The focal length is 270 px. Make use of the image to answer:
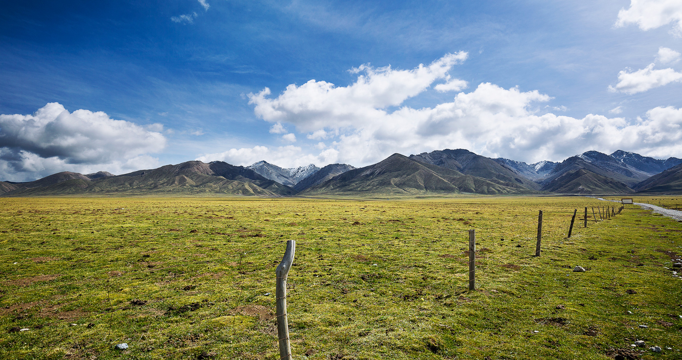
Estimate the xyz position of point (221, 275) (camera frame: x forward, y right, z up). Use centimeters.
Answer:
(1522, -683, -547)

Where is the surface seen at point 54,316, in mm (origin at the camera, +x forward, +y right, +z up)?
(10156, -10922, -5210)

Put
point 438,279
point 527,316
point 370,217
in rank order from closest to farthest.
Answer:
point 527,316 → point 438,279 → point 370,217

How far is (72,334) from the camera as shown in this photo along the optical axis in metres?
8.77

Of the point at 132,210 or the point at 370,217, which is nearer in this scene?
the point at 370,217

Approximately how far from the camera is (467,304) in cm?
1100

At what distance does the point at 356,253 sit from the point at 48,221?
44.7 metres

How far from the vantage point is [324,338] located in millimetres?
8570

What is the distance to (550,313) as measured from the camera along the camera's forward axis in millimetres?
10242

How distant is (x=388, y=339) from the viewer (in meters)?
8.44

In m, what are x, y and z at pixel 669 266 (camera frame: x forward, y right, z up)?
(16.02, 19.75, -5.23)

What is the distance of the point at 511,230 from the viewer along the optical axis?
1280 inches

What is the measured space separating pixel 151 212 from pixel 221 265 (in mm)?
44615

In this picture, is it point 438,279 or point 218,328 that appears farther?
point 438,279

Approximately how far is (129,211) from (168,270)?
1918 inches

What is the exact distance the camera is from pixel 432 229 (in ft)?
106

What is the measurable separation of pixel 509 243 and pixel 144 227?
40.2 metres

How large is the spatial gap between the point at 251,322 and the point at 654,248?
3064cm

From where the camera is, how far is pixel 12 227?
31.2 metres

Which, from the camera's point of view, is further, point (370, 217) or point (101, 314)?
point (370, 217)

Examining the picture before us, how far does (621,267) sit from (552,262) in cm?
338

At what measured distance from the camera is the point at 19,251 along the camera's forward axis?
20.1 m

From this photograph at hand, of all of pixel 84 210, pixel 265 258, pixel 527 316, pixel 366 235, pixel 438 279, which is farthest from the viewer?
pixel 84 210
